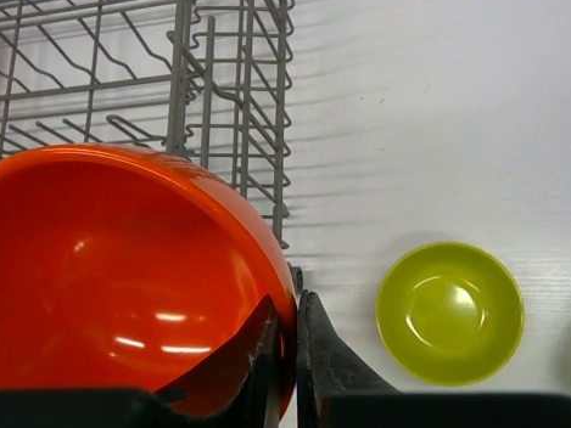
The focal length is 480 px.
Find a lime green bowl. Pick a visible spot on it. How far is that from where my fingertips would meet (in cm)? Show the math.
Where the fingertips would meet: at (292, 305), depth: about 14.9 cm
Lime green bowl: at (448, 299), depth: about 41.7 cm
Ahead = object depth - fingertip depth = 41.7 - 14.9 = 26.8 cm
Right of the fingertips: about 12.6 cm
Down from the fingertips: about 3.0 cm
Total distance = sqrt(ahead^2 + right^2 + down^2) = sqrt(26.8^2 + 12.6^2 + 3.0^2) = 29.8 cm
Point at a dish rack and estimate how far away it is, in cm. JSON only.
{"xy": [156, 50], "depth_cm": 52.2}
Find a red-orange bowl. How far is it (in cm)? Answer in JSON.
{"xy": [96, 266], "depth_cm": 17.7}
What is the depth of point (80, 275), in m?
0.176
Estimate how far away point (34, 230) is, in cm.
15.8
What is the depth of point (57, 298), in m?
0.173
